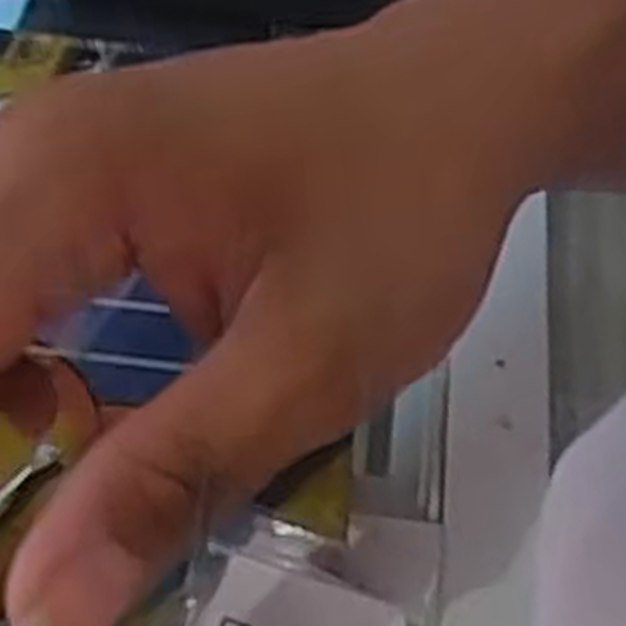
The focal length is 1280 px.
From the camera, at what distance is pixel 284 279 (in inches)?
8.03

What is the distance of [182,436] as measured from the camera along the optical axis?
0.195 metres

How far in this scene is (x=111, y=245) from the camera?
0.202m

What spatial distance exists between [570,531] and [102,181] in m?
0.130

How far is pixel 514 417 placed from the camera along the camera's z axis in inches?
12.67

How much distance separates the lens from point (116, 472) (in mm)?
193

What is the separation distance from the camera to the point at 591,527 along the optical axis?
10.28 inches

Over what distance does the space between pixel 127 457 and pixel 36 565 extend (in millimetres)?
21

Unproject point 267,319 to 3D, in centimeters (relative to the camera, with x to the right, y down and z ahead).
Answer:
(-0.7, 0.1, 20.1)

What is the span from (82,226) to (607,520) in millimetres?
120

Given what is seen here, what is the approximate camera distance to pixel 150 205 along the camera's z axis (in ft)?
0.664

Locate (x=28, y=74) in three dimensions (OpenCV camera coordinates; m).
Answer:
(-0.086, -0.072, 0.379)

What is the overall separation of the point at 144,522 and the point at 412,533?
0.123 meters

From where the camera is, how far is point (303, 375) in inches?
7.82

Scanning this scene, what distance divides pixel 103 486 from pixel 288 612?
99 mm

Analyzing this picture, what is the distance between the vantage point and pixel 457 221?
21.7 centimetres

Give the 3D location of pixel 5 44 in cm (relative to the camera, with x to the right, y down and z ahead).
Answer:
(-9.4, -8.2, 38.5)
